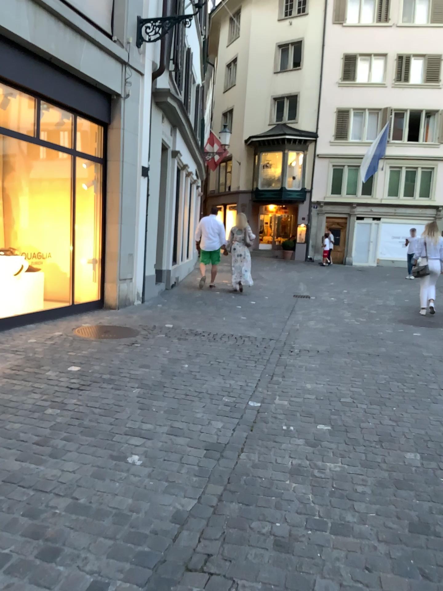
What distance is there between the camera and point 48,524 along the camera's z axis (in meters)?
2.09

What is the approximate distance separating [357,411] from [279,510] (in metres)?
1.51

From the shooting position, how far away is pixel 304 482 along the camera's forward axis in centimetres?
255

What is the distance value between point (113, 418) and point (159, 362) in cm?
139

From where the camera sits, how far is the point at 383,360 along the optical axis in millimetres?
4980

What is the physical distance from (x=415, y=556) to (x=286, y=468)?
0.83 metres

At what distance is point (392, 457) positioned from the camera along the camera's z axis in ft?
9.39

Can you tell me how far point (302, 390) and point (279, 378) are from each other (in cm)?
35

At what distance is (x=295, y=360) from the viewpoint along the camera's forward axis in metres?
4.97

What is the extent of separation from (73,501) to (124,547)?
414mm

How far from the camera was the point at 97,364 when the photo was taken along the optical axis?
4.39m

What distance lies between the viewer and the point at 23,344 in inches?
192

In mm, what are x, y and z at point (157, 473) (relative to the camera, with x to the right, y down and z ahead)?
(-334, 965, 2580)

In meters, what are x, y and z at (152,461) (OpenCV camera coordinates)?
(-0.37, 0.95, 2.70)

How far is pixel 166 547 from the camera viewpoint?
79.1 inches

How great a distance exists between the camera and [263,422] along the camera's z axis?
335 centimetres

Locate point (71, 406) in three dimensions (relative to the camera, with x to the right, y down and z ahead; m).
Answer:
(-1.03, 0.81, 3.40)

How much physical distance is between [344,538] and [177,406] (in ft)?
5.55
